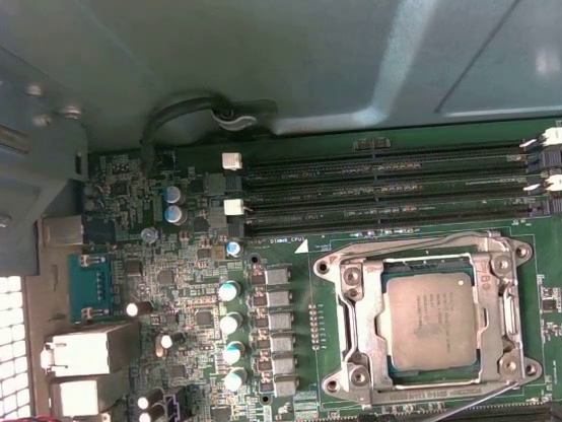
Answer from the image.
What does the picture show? A green computer motherboard with a processor in its socket, long black memory slots and many small components sits inside a metal case.
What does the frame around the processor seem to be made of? Silver-coloured metal
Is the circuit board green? Yes, the circuit board is green.
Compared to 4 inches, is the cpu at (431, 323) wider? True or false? false
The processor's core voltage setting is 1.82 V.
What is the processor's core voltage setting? The processor's core voltage setting is 1.82 V.
